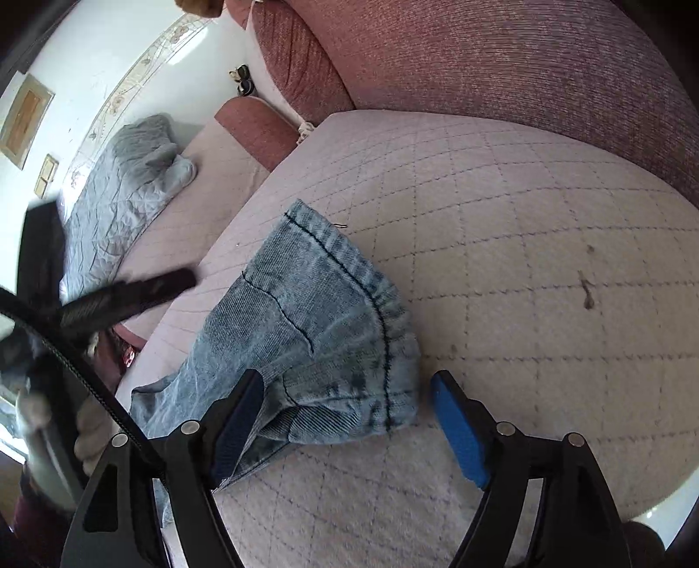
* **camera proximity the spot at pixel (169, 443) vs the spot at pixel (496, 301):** The spot at pixel (169, 443).
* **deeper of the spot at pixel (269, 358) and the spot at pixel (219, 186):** The spot at pixel (219, 186).
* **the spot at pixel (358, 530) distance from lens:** 10 cm.
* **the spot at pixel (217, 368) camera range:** 22 cm.
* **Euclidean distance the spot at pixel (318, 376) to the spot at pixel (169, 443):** 7 cm.
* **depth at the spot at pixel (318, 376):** 12 cm.
